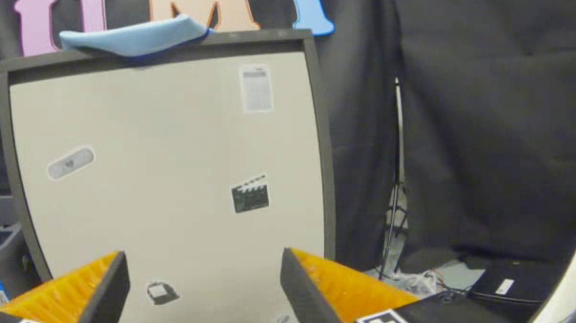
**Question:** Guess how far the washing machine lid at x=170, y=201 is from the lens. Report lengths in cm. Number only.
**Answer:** 28.8

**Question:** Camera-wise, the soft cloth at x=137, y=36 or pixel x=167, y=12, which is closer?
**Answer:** soft cloth at x=137, y=36

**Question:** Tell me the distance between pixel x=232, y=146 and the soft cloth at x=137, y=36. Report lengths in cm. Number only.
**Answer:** 15.6

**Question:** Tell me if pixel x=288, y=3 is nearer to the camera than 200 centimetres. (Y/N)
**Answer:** Y

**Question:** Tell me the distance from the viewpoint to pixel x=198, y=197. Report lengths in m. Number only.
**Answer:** 0.301

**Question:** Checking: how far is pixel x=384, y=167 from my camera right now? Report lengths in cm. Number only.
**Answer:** 112.1

